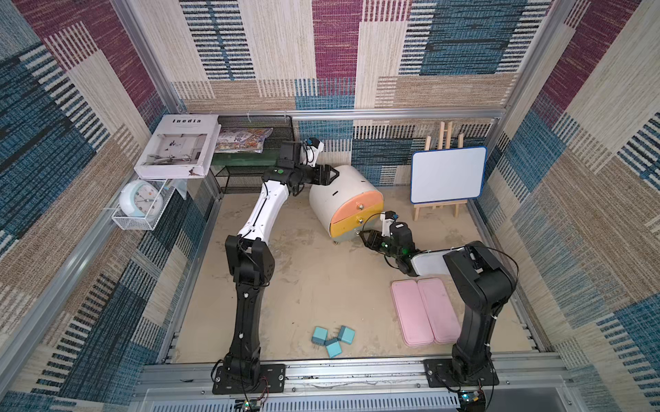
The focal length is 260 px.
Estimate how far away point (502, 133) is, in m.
1.01
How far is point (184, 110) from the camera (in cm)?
94.1
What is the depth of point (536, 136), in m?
0.84
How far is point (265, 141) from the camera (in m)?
0.86
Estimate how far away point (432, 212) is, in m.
1.13
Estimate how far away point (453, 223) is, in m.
1.11
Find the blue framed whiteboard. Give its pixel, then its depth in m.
(454, 173), 1.024 m
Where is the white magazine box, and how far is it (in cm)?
(185, 143), 77.3 cm
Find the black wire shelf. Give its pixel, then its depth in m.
(232, 179), 1.205 m
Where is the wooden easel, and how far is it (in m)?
(449, 125), 0.967 m
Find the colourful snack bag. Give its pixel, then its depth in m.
(230, 139), 0.857 m
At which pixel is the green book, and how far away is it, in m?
(234, 159), 0.952 m
